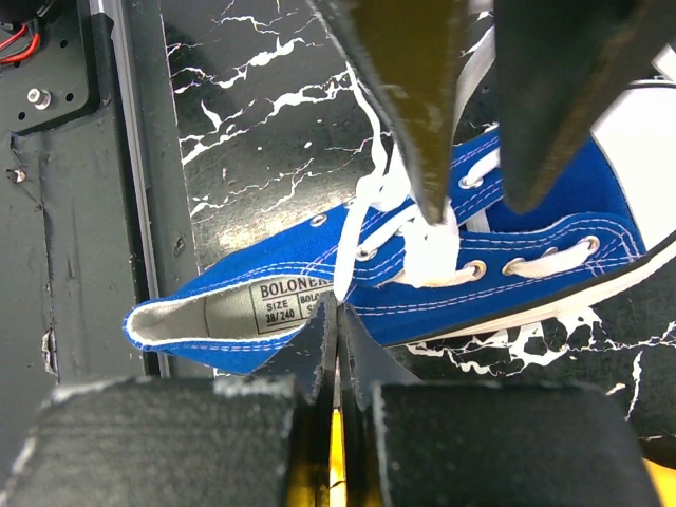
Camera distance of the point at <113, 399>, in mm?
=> about 33 millimetres
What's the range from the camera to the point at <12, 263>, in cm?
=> about 27.4 centimetres
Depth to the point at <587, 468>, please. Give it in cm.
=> about 3.0 centimetres
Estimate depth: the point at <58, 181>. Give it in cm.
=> about 27.4 centimetres
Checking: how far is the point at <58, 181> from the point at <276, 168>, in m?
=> about 0.155 metres
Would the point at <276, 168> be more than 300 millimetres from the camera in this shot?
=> no
